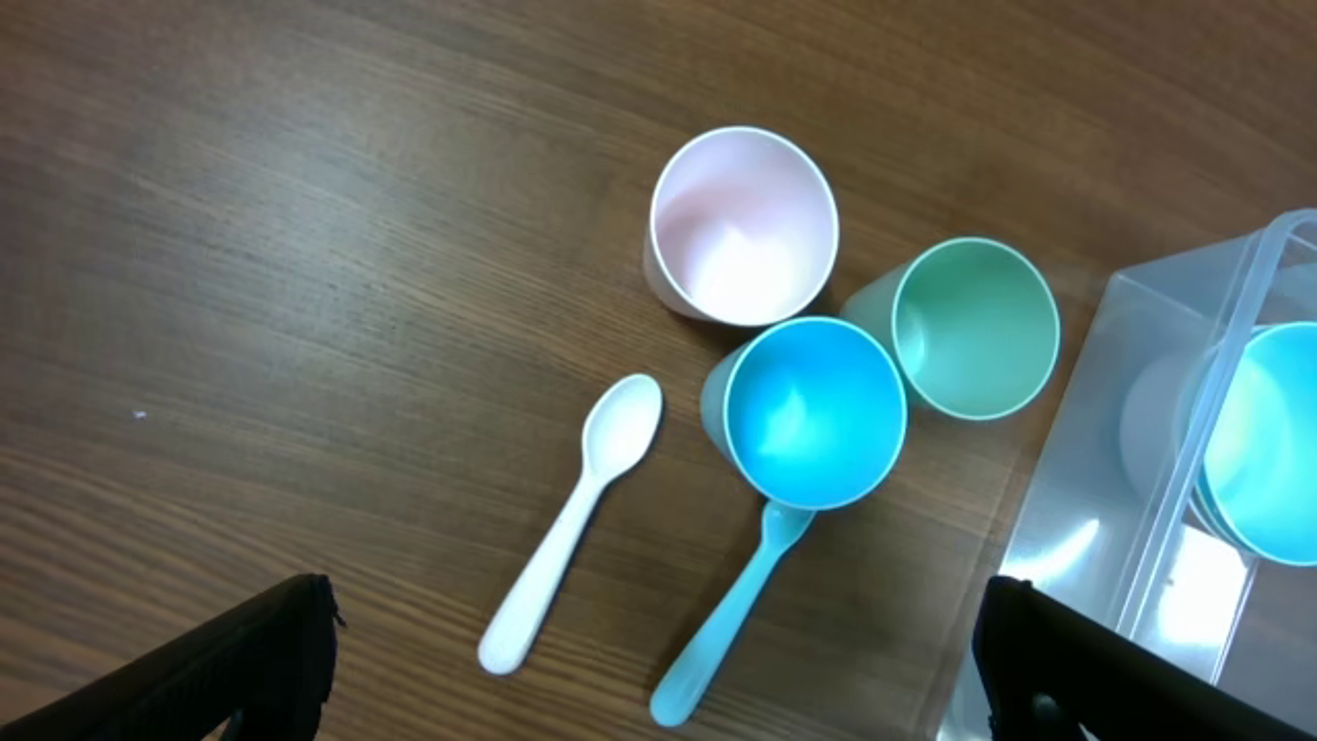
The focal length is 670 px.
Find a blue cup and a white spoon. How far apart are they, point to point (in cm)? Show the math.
Blue cup: at (803, 400), depth ~ 33.5 cm
White spoon: at (628, 410), depth ~ 32.8 cm
Offset across the image ~ 8.7 cm
Depth offset = 33.5 - 32.8 = 0.7 cm
Total distance = sqrt(offset across the image**2 + depth offset**2) = sqrt(8.7**2 + 0.7**2) = 8.7 cm
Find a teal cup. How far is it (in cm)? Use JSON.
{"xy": [957, 311], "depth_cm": 33.4}
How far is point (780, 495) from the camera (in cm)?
26.5
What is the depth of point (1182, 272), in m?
0.325
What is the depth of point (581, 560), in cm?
32.9
